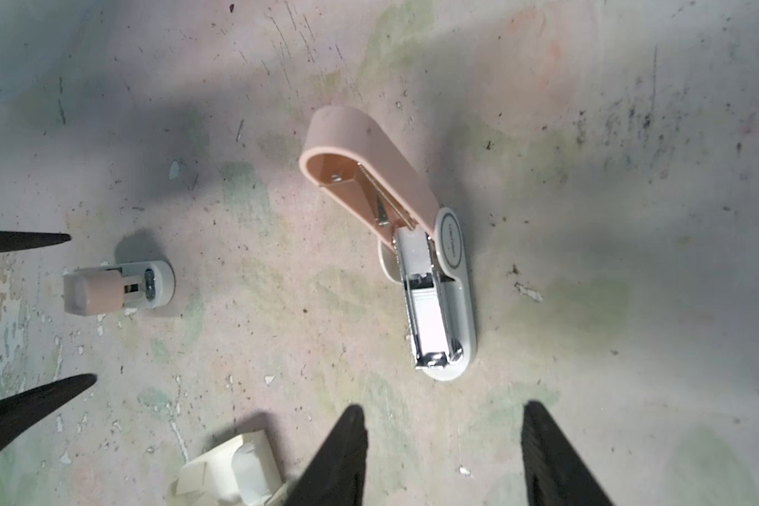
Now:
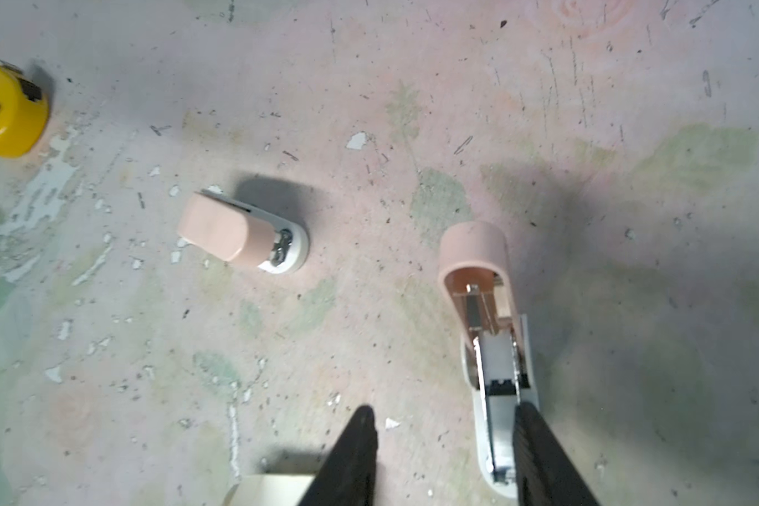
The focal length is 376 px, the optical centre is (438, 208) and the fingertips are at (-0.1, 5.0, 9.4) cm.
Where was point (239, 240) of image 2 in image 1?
[89, 295]
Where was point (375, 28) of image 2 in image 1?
[153, 68]
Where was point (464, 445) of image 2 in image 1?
[318, 369]
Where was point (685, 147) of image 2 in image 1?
[384, 35]
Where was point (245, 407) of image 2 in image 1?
[179, 418]
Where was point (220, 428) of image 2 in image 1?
[171, 442]
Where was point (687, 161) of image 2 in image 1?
[390, 46]
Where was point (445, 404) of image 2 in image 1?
[296, 345]
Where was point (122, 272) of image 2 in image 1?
[75, 361]
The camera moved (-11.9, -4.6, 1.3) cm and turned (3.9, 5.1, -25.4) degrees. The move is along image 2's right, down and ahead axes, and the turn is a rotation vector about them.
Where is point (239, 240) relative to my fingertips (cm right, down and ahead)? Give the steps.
In image 1: (89, 295)
Lens distortion: small
Corrected for the turn = (89, 295) rotated by (-3.9, -5.1, 25.4) degrees = (10, 148)
Parallax in x = 10 − 239 = -229 px
Pixels from centre = 10 − 438 = -428 px
Depth = (focal length × move right − pixels from centre × move ahead) ÷ parallax = (376 × (-11.9) − (-428) × 1.3) ÷ (-229) = (-4474.4 − (-556.4)) ÷ (-229) = -3918 ÷ (-229) = 17.1 cm
Right of the camera ≈ -9.1 cm
Down from the camera ≈ 1.3 cm
From the fingertips = (right, down, depth) − fingertips = (-9.1, 1.3, 17.1) − (-0.1, 5.0, 9.4) = (-9.0, -3.7, 7.7) cm
Between the fingers? no
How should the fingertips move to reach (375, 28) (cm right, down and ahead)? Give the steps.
In image 1: (153, 68)
Lens distortion: small
Corrected for the turn = (153, 68) rotated by (-3.9, -5.1, 25.4) degrees = (196, -30)
Parallax in x = 196 − 375 = -179 px
Pixels from centre = 196 − 438 = -242 px
Depth = (focal length × move right − pixels from centre × move ahead) ÷ parallax = (376 × (-11.9) − (-242) × 1.3) ÷ (-179) = (-4474.4 − (-314.6)) ÷ (-179) = -4159.8 ÷ (-179) = 23.2 cm
Right of the camera ≈ -3.9 cm
Down from the camera ≈ -10.5 cm
From the fingertips = (right, down, depth) − fingertips = (-3.9, -10.5, 23.2) − (-0.1, 5.0, 9.4) = (-3.8, -15.5, 13.8) cm
Between the fingers? no
